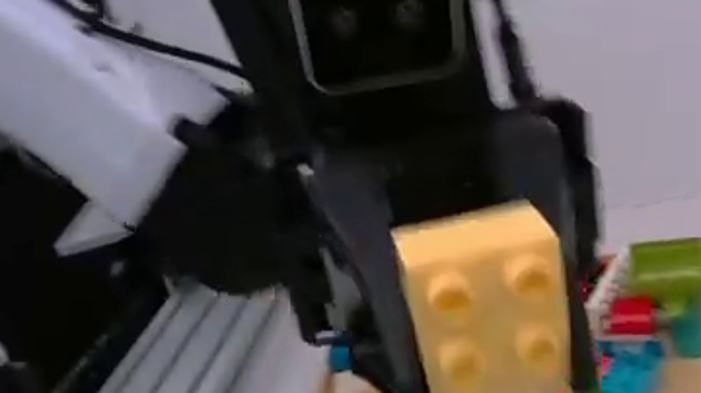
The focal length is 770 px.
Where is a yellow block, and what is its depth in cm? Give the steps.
Position in the image: (481, 273)
Opposite edges: (418, 333), (566, 301)
Size in the image = sqrt((566 - 418)**2 + (333 - 301)**2) = 151 px
Physical size ~ 3.1 cm
Distance from the camera = focal length * physical size / size in the image = 770 * 3.1 / 151 = 15.8 cm
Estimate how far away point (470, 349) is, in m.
0.153
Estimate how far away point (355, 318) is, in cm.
22.5
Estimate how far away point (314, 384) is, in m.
0.689
